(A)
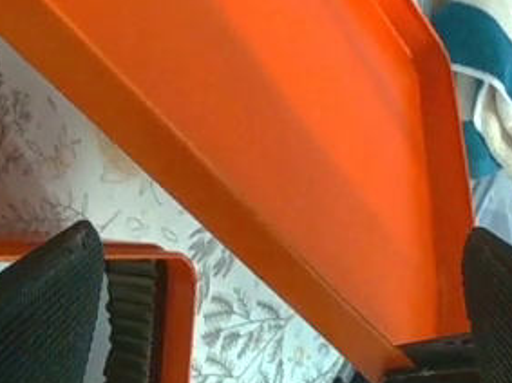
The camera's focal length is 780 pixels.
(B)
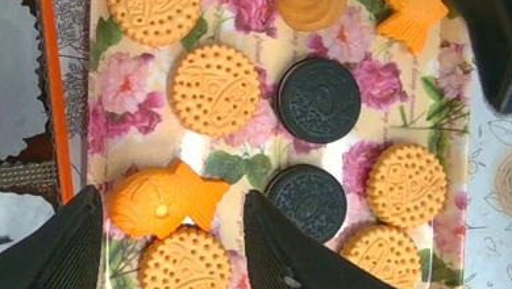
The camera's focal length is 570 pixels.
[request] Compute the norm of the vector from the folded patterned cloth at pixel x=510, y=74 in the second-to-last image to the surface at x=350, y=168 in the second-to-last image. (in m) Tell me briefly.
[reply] approx 0.371 m
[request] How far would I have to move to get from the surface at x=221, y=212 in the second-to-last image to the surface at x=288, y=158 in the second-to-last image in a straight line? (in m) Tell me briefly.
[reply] The distance is about 0.058 m.
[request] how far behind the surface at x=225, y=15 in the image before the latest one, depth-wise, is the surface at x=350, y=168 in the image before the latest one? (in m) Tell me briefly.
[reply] 0.038 m, approximately.
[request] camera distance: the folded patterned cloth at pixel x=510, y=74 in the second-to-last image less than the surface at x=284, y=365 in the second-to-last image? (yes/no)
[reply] No
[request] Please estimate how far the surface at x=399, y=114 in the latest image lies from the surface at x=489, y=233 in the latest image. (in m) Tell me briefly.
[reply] 0.097 m
